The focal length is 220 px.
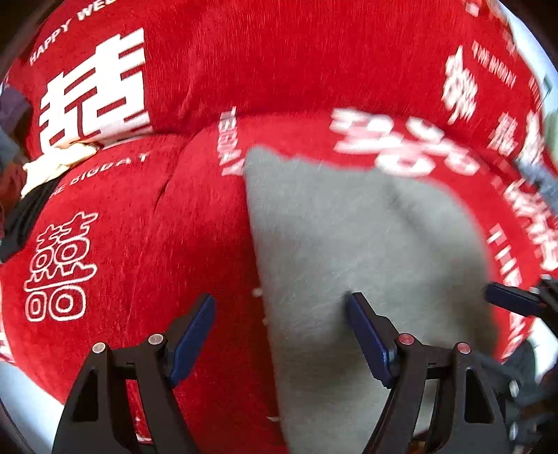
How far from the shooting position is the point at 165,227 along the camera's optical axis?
22.2 cm

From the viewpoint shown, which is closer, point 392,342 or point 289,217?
point 392,342

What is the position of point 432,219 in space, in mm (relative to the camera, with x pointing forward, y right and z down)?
(158, 135, -17)

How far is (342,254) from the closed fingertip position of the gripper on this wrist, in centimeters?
5.1

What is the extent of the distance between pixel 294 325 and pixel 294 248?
0.05 meters

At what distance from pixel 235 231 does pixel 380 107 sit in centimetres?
40.2

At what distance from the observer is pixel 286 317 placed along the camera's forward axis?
122mm

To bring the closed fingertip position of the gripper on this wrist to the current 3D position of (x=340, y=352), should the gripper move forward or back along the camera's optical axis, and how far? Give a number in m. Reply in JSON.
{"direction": "back", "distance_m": 0.023}

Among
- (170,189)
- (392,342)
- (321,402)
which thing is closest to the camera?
(392,342)

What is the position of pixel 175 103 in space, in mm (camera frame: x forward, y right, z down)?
(318, -203, -257)

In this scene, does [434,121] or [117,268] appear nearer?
[117,268]

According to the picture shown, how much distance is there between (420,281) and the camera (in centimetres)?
13.2

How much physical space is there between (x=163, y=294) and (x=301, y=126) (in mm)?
332

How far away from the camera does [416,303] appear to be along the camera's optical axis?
12.4 centimetres

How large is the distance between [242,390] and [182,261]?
130 mm

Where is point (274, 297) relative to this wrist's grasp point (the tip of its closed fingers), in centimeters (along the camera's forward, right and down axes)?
(0.0, -0.4, 0.2)

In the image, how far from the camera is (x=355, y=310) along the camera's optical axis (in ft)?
0.34

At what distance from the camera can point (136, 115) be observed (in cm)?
30.4

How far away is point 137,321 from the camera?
0.548 feet

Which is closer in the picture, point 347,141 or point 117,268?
point 117,268

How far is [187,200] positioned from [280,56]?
11.36 inches

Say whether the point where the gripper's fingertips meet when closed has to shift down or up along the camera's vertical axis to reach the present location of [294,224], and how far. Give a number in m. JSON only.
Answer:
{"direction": "up", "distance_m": 0.044}

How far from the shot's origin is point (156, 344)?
69mm

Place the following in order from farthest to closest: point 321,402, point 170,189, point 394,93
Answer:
1. point 394,93
2. point 170,189
3. point 321,402

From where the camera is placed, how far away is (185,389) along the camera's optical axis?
5.22 inches

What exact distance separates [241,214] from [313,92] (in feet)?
0.96

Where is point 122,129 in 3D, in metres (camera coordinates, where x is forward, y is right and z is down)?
(0.314, -0.327, -0.224)
